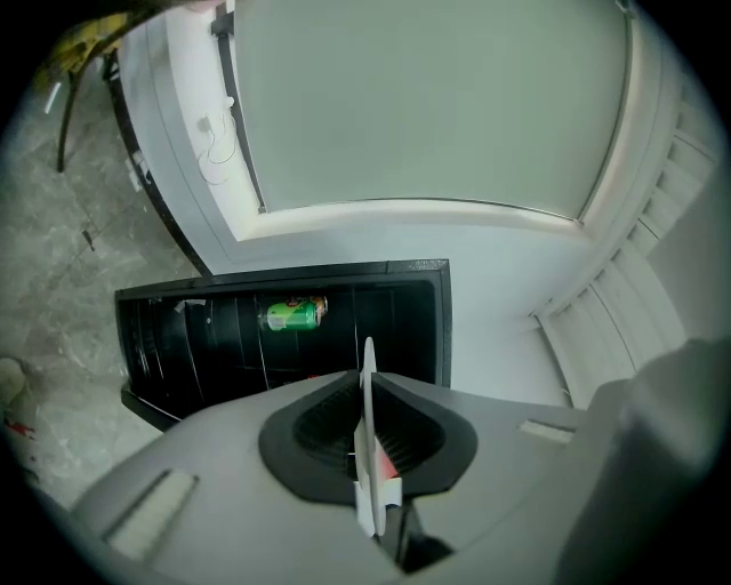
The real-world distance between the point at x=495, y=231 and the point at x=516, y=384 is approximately 137.2 cm.
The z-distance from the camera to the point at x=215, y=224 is 53.1 cm.
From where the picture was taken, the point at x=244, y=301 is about 50.3 cm away.
